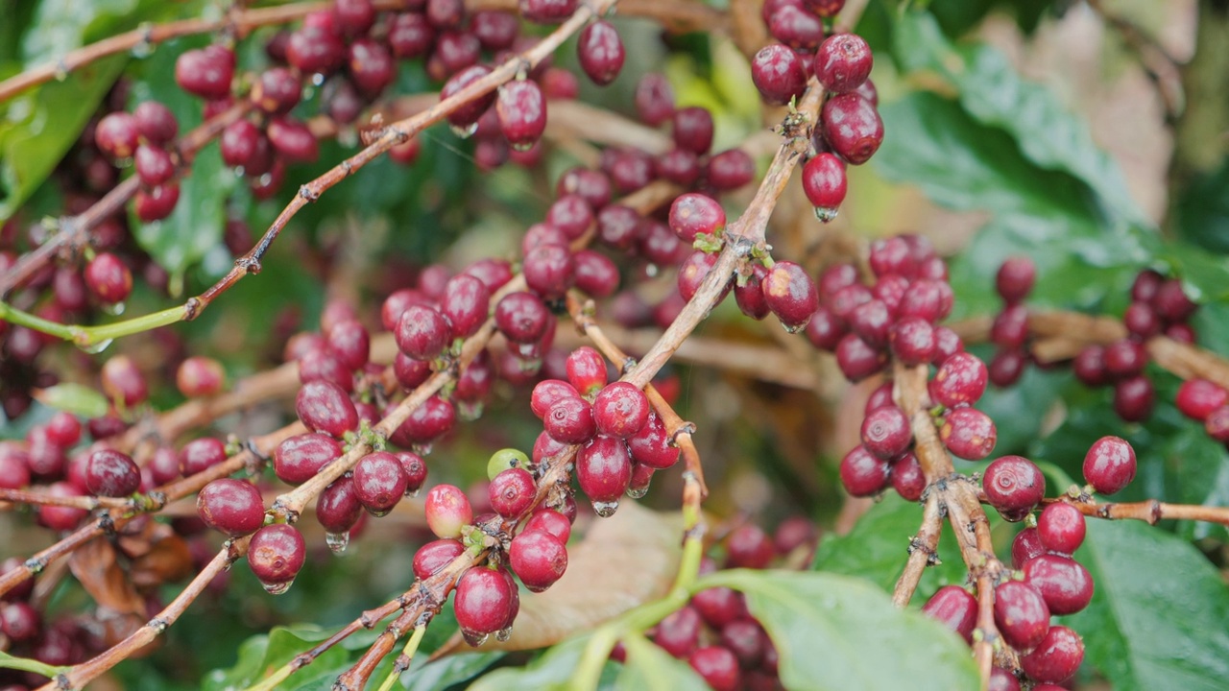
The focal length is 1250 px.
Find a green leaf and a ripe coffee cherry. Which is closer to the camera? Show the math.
Green leaf: at (850, 633), depth: about 21.8 cm
Ripe coffee cherry: at (482, 603), depth: about 24.7 cm
Depths: 21.8 < 24.7
Answer: green leaf
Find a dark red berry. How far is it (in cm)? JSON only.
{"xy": [1021, 613], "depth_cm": 23.8}
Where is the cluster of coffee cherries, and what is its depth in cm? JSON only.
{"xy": [1037, 567], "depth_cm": 25.1}
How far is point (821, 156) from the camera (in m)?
0.283
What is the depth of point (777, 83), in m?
0.296
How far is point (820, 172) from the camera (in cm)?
28.1
